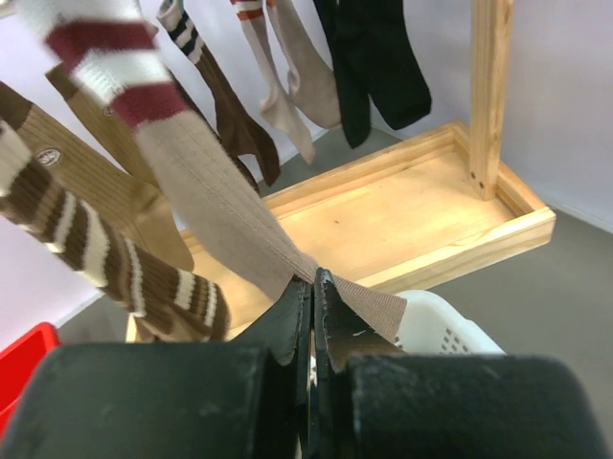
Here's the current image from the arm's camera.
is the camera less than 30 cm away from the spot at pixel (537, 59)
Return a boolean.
false
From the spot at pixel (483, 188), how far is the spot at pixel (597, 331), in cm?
~22.3 cm
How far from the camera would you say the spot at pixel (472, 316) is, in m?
~0.436 m
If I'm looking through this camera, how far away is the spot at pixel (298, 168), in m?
~0.726 m
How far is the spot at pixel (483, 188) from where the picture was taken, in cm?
~52.6 cm
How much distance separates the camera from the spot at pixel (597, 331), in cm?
~38.6 cm
